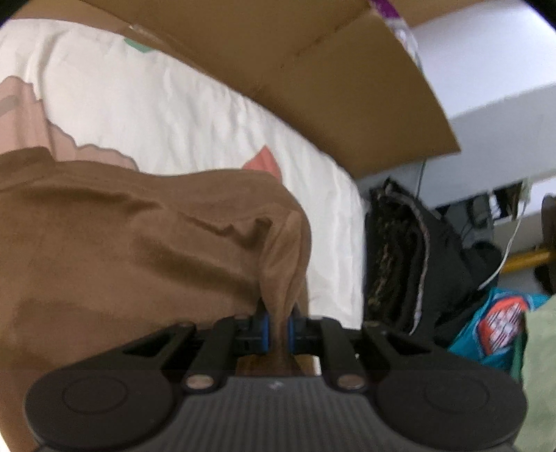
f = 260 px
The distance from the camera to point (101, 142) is 15.3 centimeters.
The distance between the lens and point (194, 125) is 22.5 centimeters.
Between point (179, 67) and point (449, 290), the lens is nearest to point (179, 67).
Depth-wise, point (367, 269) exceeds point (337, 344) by 28.0 centimeters.
